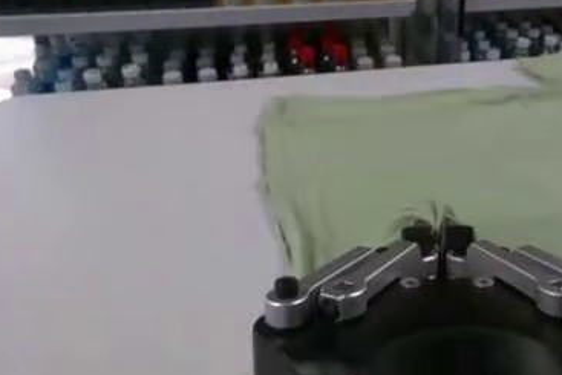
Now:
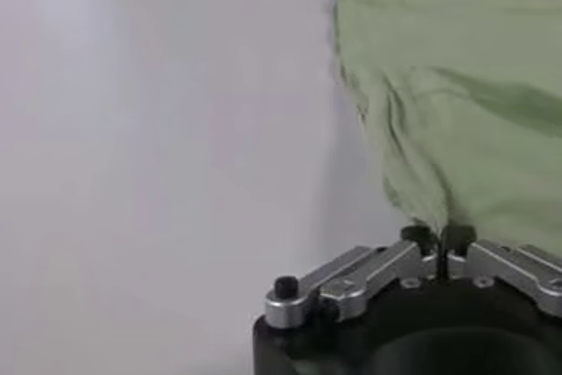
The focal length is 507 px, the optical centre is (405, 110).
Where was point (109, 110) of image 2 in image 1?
[70, 302]
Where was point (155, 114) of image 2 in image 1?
[113, 297]
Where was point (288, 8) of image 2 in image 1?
[224, 159]
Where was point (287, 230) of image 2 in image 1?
out of view
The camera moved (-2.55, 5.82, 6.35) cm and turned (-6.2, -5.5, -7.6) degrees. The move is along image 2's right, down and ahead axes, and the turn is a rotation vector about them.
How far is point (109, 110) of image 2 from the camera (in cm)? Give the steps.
In image 1: (70, 302)
Lens distortion: small
Without the rotation = (70, 302) rotated by (6.2, 5.5, 7.6) degrees = (127, 194)
Disparity in y = 194 - 110 = 84 px
Pixels from centre = 194 - 110 = 84 px
Depth = (focal length * move down - pixels from centre * move ahead) / disparity = (507 * 5.82 - 84 * 6.35) / 84 = (2950.74 - 533.4) / 84 = 2417.34 / 84 = 28.8 cm
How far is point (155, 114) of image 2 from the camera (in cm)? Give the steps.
In image 1: (113, 297)
Lens distortion: small
Without the rotation = (113, 297) rotated by (6.2, 5.5, 7.6) degrees = (165, 196)
Disparity in y = 196 - 114 = 82 px
Pixels from centre = 196 - 110 = 86 px
Depth = (focal length * move down - pixels from centre * move ahead) / disparity = (507 * 5.82 - 86 * 6.35) / 82 = (2950.74 - 546.1) / 82 = 2404.64 / 82 = 29.3 cm
